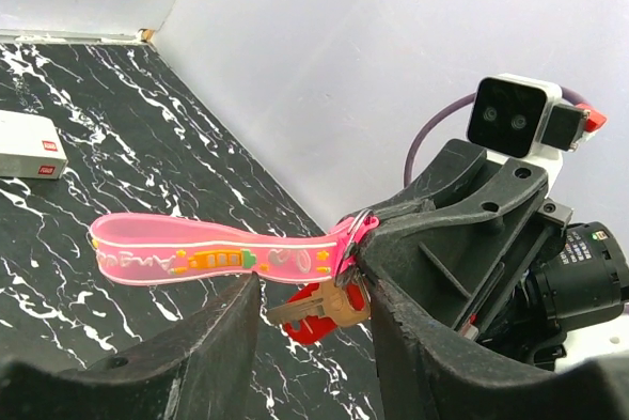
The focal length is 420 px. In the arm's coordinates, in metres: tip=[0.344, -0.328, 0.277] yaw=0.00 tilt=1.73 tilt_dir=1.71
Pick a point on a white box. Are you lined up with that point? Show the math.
White box: at (22, 148)
Going straight down, the gripper lands at: (312, 289)
Gap right in the picture ≈ -0.164 m
Gap up in the picture ≈ 0.237 m
Picture right, in the arm's axes = (cos(yaw), sin(yaw)) = (cos(0.00), sin(0.00)) = (1.000, 0.000)
Picture up, in the arm's axes = (-sin(yaw), cos(yaw)) = (0.000, 1.000)
Move = gap right · picture right + gap up · picture up = -0.164 · (1.000, 0.000) + 0.237 · (0.000, 1.000) = (-0.164, 0.237) m
New position = tip + move = (0.344, -0.328) + (-0.164, 0.237) = (0.180, -0.091) m
Length of the move = √((-0.164)² + 0.237²) = 0.288 m
Lined up (within 0.02 m)? 0.288 ≥ 0.02, so no
